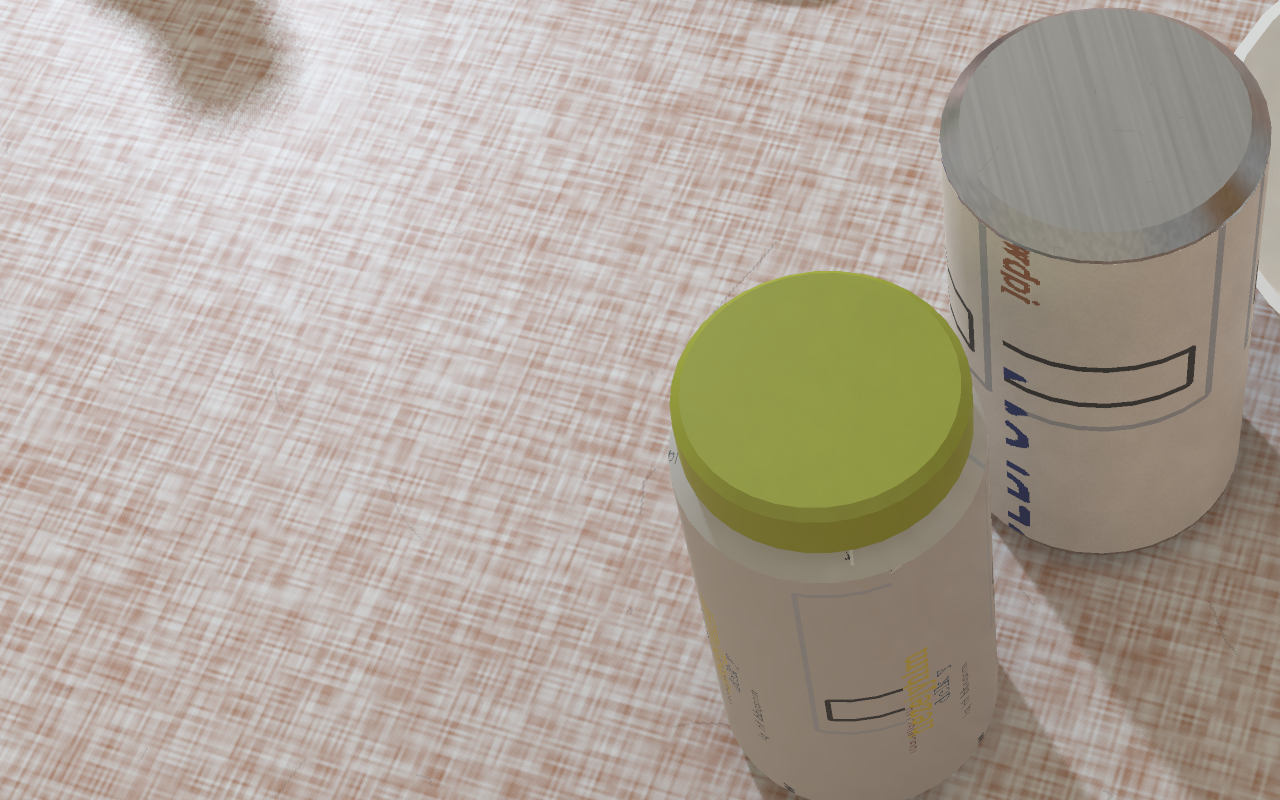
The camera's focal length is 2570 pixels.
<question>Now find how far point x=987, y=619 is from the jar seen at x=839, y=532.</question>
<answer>7.6 cm</answer>
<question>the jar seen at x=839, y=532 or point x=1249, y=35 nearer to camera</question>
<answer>It's the jar seen at x=839, y=532.</answer>
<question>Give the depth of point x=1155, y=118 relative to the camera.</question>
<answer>Looks like 51.5 cm.</answer>
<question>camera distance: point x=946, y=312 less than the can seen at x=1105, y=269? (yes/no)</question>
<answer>no</answer>
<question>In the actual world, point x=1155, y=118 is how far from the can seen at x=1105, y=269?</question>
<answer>3.5 cm or so.</answer>
